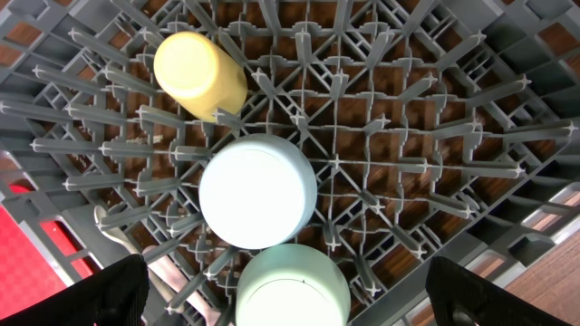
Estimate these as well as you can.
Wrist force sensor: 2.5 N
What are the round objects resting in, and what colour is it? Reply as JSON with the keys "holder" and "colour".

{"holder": "rack with prongs", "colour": "grey"}

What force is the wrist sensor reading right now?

The wrist force sensor reads 2.5 N.

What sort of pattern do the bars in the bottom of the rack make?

The bars cross each other to form a grid, with prongs sticking up from it.

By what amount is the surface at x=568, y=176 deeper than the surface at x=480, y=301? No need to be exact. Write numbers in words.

twenty-two centimetres

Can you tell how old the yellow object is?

No, the photo can't show its age.

